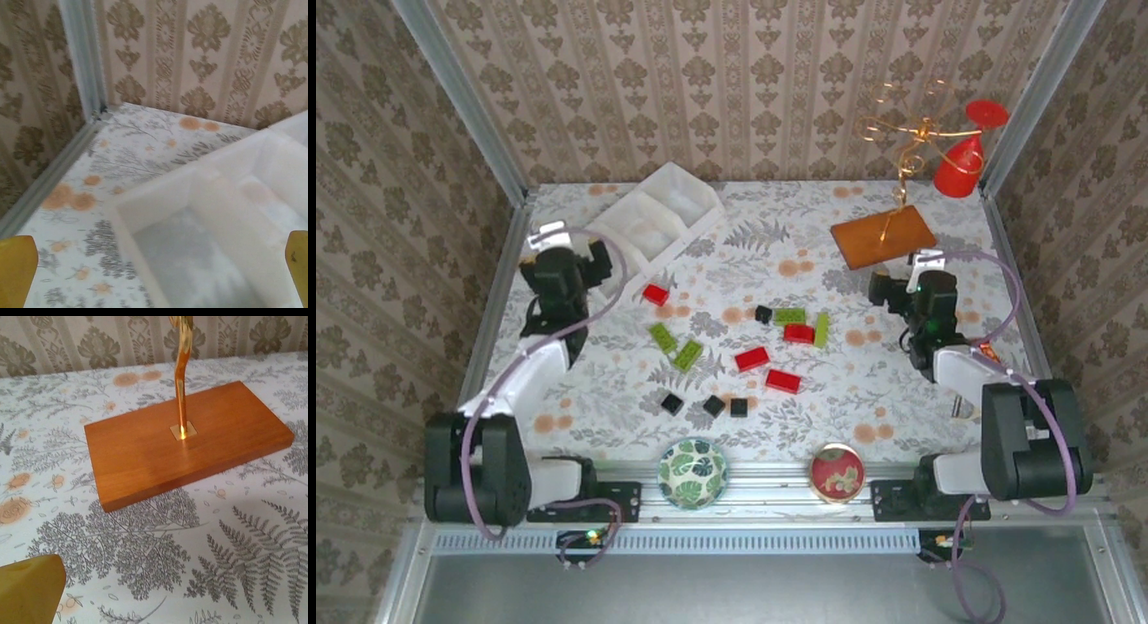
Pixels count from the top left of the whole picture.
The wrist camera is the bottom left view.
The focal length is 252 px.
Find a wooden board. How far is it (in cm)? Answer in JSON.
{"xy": [222, 438], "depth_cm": 27.2}
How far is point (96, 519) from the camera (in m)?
0.239
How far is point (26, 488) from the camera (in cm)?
26.6
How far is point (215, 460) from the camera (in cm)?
25.4
